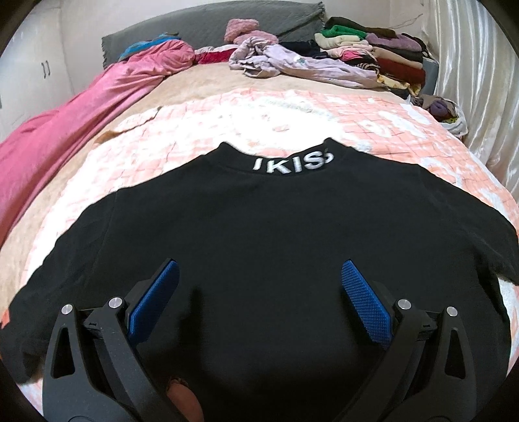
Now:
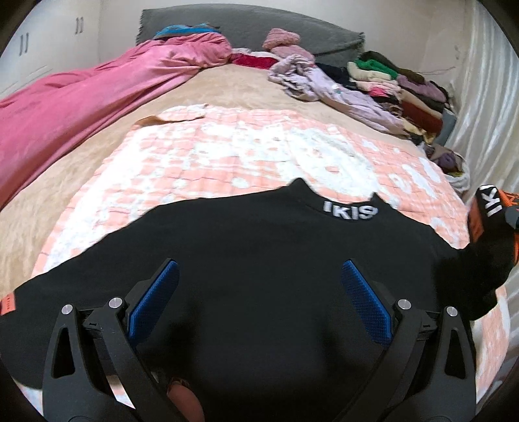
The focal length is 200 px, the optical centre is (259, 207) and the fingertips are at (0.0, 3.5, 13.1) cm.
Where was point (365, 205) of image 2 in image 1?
[311, 153]
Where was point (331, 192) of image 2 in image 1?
[275, 151]
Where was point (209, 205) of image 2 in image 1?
[127, 192]
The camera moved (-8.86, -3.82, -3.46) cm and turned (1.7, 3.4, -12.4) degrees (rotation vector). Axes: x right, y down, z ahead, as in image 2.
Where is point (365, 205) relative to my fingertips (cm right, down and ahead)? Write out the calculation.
In image 1: (311, 153)
Lens distortion: too large to triangulate
Depth ≈ 24.4 cm
Right of the camera ≈ 14.4 cm
Down from the camera ≈ -0.2 cm
Offset = (right, down, depth) - fingertips = (14.4, -0.2, 24.4) - (0.0, 3.5, 13.1) = (14.4, -3.7, 11.3) cm
Would closing now pinch that exact spot? no
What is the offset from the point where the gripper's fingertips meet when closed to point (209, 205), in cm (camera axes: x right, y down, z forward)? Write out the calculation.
In image 1: (127, 192)
Lens distortion: too large to triangulate
Depth ≈ 20.1 cm
Right of the camera = (x - centre x) · depth / focal length = (209 - 259) · 20.1 / 200 = -5.0 cm
Down from the camera = (y - centre y) · depth / focal length = (205 - 207) · 20.1 / 200 = -0.2 cm
Offset = (right, down, depth) - fingertips = (-5.0, -0.2, 20.1) - (0.0, 3.5, 13.1) = (-5.0, -3.7, 7.0) cm
Would closing now pinch that exact spot? no
